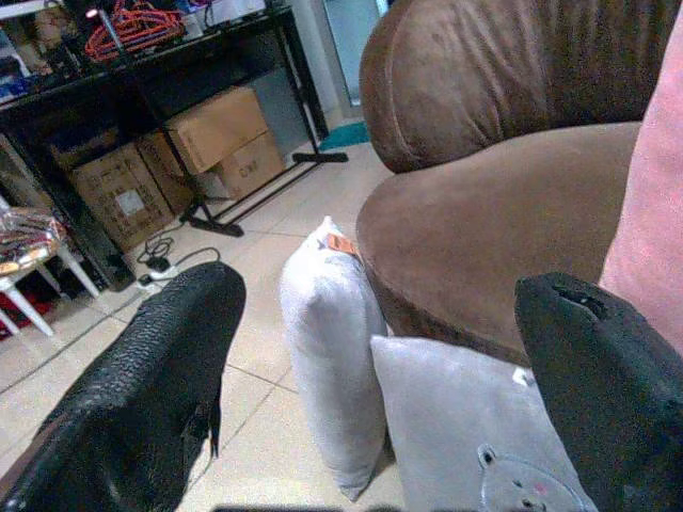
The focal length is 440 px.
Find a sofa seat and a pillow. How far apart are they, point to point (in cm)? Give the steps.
Sofa seat: pixel (451, 232), depth: about 54.4 cm
Pillow: pixel (331, 308), depth: about 56.6 cm
Offset in the image plane: about 18.1 cm
Depth offset = 56.6 - 54.4 = 2.2 cm
Total distance = sqrt(offset in the image plane^2 + depth offset^2) = sqrt(18.1^2 + 2.2^2) = 18.2 cm
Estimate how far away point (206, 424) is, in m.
0.08
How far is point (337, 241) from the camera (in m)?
0.71
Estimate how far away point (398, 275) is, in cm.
56.5
